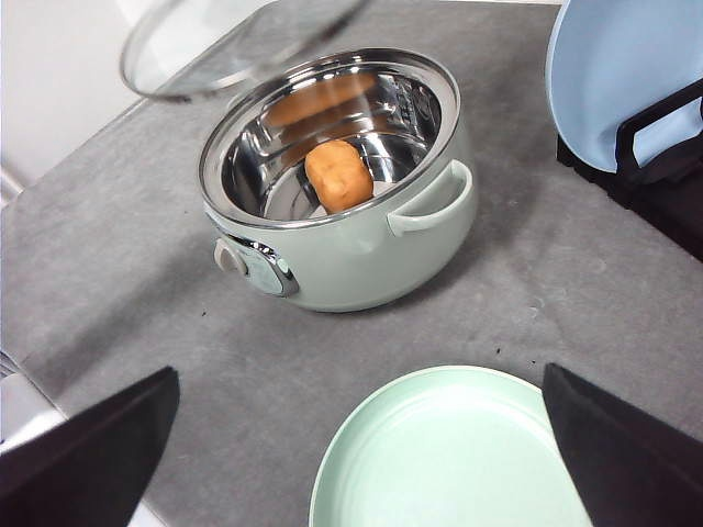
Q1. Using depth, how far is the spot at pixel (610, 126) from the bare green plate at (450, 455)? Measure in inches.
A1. 13.0 in

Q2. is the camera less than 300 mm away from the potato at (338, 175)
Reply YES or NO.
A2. NO

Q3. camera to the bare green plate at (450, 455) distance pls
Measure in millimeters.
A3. 361 mm

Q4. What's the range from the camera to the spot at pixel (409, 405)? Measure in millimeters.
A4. 387 mm

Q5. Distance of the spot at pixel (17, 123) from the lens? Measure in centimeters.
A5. 137.1 cm

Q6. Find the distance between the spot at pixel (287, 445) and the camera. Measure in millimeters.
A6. 407 mm

